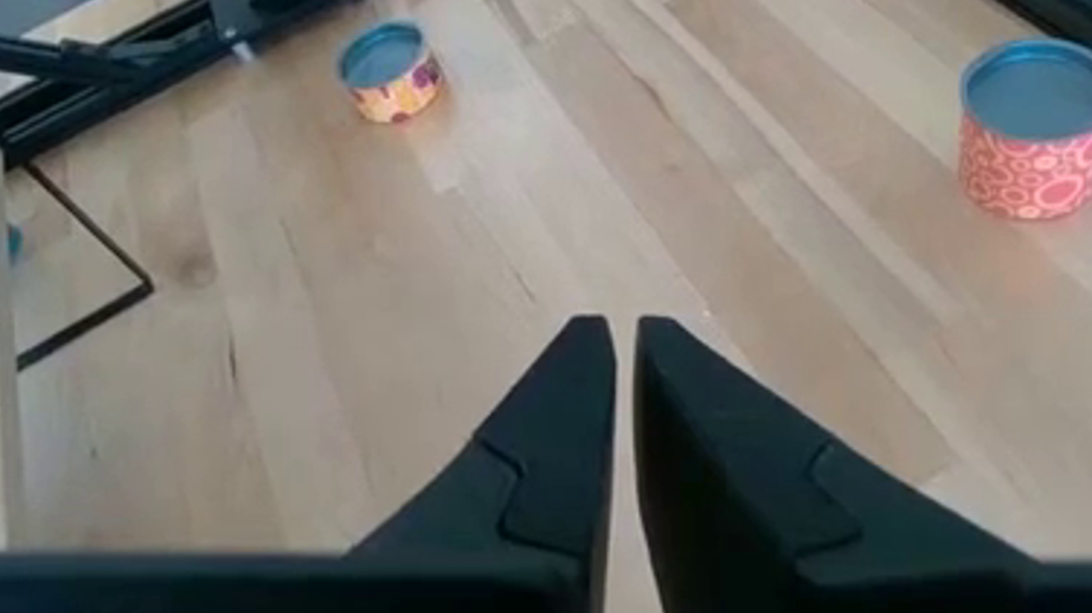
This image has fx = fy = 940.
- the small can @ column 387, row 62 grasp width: 0.06 m.
